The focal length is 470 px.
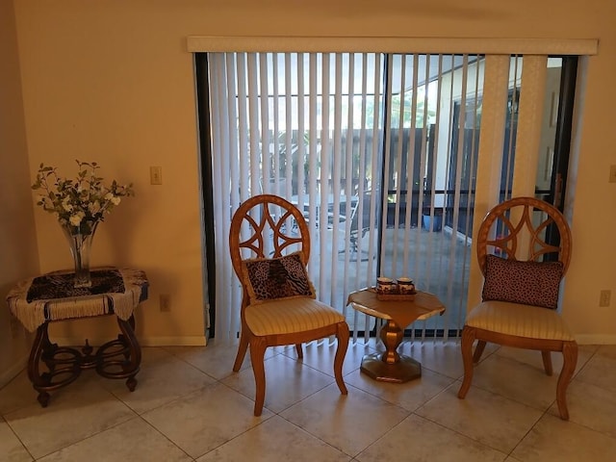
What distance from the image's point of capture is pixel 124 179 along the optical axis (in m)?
2.93

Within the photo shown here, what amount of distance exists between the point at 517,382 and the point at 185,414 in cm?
184

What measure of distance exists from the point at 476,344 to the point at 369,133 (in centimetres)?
153

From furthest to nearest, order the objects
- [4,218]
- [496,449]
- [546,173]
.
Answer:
[546,173], [4,218], [496,449]

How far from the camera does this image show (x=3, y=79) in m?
2.61

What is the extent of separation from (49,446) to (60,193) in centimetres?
121

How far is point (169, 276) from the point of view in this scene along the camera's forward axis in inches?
121

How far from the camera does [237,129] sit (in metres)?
2.93

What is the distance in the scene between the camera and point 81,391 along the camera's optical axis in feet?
8.41

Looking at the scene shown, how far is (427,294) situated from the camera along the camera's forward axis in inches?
111

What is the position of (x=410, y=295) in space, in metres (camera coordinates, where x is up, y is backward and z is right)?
(-0.37, -2.69, 0.59)

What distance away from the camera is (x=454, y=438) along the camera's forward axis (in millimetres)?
2174

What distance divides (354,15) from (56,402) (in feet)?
8.89

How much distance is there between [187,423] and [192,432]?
9 centimetres

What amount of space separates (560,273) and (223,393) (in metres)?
1.98

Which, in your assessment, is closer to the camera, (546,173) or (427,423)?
(427,423)

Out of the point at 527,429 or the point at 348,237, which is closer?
the point at 527,429

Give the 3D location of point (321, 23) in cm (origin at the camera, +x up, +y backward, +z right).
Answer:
(123, -280, 8)

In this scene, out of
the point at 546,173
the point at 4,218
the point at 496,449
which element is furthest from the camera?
the point at 546,173

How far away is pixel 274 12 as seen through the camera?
2781mm

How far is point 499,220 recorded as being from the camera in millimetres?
3088

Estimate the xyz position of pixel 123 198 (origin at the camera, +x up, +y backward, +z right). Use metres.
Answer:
(0.20, -2.97, -1.16)

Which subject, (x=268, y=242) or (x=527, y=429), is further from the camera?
(x=268, y=242)
